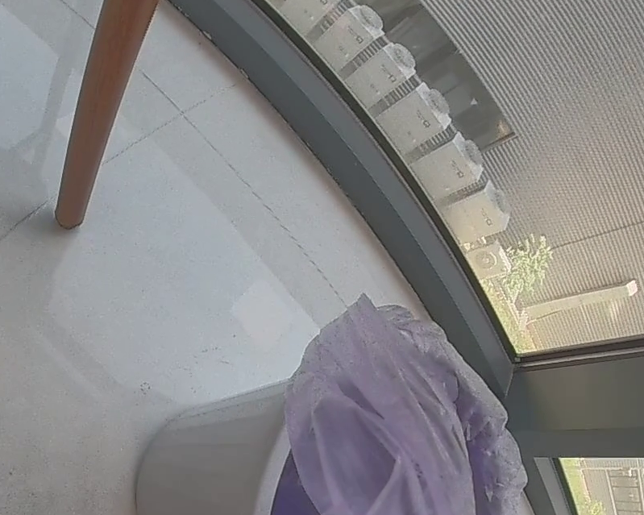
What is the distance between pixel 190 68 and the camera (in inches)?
20.70

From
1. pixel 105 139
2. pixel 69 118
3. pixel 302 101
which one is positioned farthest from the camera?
pixel 302 101

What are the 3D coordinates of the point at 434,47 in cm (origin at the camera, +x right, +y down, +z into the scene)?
(15.4, -27.8, 56.7)

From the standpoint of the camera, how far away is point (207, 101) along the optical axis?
20.56 inches

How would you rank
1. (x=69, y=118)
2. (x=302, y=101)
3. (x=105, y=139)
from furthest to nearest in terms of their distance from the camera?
(x=302, y=101) → (x=69, y=118) → (x=105, y=139)

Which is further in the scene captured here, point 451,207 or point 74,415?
point 451,207

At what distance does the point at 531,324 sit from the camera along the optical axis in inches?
27.62

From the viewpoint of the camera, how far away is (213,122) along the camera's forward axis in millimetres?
516

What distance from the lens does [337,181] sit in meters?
0.62

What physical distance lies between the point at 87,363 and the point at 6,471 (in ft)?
0.39

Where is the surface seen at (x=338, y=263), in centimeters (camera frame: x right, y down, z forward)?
(2.1, 0.8, 57.2)

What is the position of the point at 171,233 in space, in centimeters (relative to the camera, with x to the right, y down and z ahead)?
(-15.1, -3.0, 42.2)

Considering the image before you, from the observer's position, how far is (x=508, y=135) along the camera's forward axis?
585mm

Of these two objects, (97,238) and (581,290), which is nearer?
(97,238)

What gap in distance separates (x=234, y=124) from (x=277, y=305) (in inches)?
9.35

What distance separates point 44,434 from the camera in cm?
27.0

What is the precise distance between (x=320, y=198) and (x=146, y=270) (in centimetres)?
27.6

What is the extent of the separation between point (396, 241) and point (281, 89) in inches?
10.23

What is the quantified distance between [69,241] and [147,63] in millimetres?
263

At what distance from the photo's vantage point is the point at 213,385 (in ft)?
1.29

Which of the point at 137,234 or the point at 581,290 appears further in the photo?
the point at 581,290

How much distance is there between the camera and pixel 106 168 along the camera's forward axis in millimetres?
401

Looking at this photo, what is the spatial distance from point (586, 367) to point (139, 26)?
2.306 ft
